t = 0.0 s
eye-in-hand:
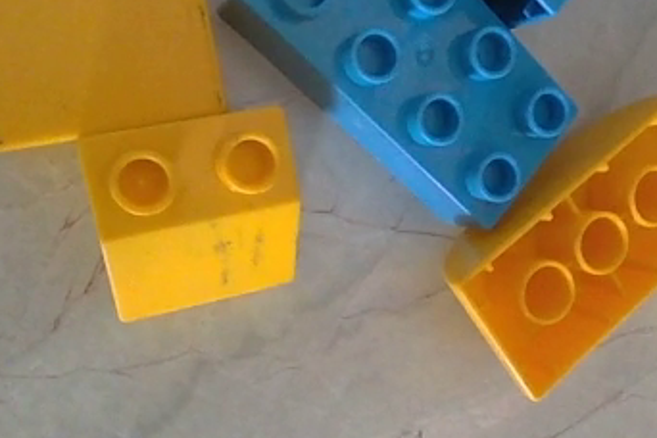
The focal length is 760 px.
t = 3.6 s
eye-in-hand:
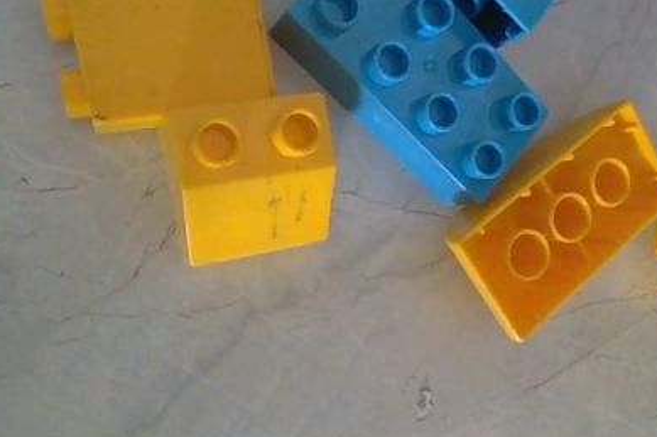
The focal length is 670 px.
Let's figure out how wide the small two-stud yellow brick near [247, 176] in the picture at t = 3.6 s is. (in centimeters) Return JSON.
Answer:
{"value_cm": 3.1}
